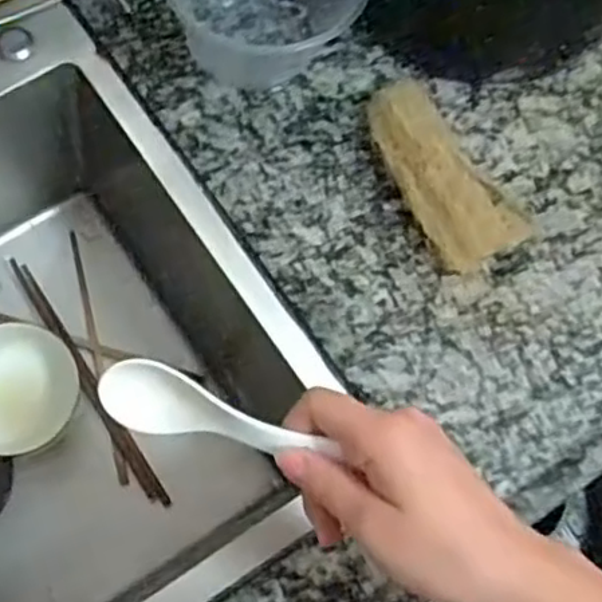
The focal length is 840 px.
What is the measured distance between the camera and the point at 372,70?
636mm

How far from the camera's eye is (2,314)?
72.8cm

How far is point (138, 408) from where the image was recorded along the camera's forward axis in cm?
43.1

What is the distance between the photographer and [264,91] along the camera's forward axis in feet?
2.02

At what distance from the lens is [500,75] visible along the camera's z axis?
643 millimetres

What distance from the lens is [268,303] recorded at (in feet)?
1.87

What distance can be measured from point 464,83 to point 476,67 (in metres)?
0.01

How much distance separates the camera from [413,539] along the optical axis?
35.9 cm

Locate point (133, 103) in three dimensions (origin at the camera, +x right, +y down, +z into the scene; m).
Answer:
(-0.123, -0.143, 0.599)

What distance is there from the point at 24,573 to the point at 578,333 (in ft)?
1.54

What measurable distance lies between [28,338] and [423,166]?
34.4 centimetres

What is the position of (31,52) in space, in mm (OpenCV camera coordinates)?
(-201, -185, 602)

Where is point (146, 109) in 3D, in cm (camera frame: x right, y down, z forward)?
(-11.3, -13.9, 60.0)

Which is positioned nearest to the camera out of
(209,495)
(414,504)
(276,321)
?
(414,504)

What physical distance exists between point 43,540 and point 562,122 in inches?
20.66

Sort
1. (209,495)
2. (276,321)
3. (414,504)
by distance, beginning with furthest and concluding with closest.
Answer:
(209,495) → (276,321) → (414,504)

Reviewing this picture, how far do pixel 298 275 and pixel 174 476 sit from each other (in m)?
0.24

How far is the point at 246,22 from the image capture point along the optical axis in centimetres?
63.0

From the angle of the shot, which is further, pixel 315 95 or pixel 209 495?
pixel 209 495

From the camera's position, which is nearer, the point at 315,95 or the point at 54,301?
the point at 315,95

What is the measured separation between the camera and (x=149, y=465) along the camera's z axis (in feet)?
2.33

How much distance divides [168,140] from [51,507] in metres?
0.33
